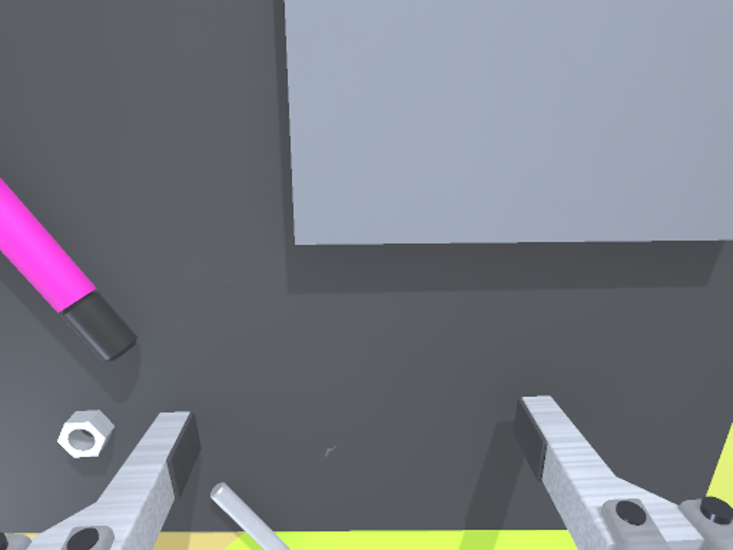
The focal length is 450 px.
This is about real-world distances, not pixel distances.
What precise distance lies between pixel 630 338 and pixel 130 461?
0.12 metres

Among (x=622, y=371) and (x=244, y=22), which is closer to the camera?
(x=244, y=22)

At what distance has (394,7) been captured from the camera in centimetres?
8.2

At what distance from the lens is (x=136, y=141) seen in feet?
0.30

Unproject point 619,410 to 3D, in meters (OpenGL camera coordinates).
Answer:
(0.068, -0.037, -0.121)

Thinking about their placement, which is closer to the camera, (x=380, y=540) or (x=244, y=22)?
(x=244, y=22)

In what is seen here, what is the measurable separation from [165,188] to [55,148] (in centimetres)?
2.2

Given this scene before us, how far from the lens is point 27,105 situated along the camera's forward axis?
0.09 metres

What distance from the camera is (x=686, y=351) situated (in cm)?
11.7

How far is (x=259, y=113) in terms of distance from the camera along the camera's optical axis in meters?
0.09

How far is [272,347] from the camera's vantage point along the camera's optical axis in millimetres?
109

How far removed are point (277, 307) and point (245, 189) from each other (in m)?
0.03

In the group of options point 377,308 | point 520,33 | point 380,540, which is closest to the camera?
point 520,33

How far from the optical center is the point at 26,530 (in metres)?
0.12

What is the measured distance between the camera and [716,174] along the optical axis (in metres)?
0.10

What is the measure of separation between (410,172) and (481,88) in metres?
0.02

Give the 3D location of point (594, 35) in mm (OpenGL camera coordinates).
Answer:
(44, 46, -86)

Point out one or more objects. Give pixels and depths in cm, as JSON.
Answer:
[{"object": "nut", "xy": [82, 440], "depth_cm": 11.0}]
